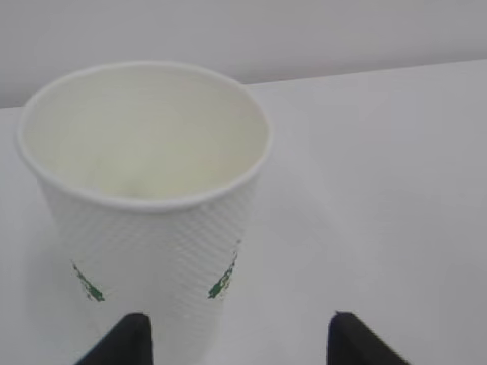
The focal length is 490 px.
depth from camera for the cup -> 13.5 cm
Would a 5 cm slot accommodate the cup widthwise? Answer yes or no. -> No
